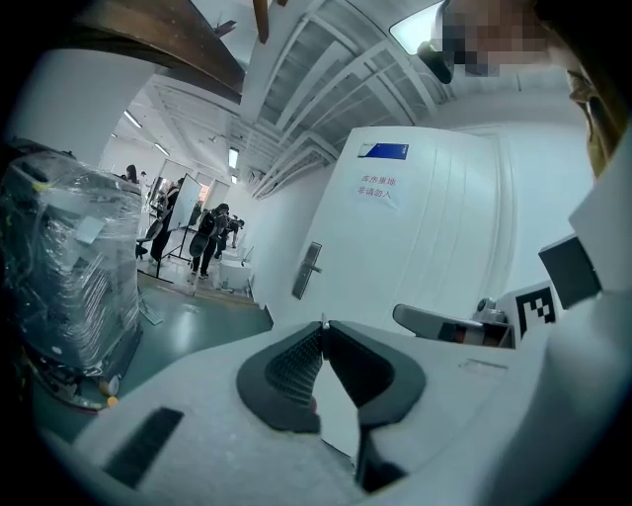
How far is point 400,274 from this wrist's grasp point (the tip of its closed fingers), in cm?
59.9

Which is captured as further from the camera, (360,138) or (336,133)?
(336,133)

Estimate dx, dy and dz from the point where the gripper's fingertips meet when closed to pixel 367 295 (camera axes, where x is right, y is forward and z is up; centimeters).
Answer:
(21.9, 53.9, -15.0)

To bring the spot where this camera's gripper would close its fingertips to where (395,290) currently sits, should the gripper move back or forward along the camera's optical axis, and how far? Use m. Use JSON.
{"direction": "forward", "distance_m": 0.482}

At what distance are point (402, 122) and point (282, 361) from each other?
5.165ft

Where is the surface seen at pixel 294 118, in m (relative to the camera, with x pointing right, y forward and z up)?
(-0.268, 1.372, 1.523)

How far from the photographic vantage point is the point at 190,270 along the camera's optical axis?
2.424m

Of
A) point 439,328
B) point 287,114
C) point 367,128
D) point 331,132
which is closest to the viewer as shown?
point 439,328

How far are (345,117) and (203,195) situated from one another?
4578mm

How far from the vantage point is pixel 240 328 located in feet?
4.957

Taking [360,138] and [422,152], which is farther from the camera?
[360,138]

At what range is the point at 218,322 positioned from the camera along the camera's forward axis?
1.437 metres

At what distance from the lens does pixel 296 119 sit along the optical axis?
124.3 centimetres

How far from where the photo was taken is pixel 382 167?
725 mm

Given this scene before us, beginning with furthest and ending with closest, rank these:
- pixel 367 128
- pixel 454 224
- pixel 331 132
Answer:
pixel 331 132 > pixel 367 128 > pixel 454 224

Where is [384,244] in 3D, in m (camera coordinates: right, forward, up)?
(0.307, 0.657, 0.028)

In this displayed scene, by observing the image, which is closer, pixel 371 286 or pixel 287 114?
pixel 371 286

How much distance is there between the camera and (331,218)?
0.836 meters

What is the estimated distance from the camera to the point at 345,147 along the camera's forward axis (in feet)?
2.914

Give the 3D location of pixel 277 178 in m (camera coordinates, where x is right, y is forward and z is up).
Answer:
(-0.846, 2.914, 1.525)

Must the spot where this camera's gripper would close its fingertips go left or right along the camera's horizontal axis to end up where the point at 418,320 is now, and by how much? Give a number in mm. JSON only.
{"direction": "right", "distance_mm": 109}

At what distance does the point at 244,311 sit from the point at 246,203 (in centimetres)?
342.6

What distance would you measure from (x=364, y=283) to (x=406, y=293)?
0.618 ft

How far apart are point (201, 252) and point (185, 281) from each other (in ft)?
1.941

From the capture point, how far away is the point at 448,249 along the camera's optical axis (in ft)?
1.657

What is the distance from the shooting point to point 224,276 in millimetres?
2577

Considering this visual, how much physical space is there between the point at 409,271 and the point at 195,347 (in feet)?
5.685
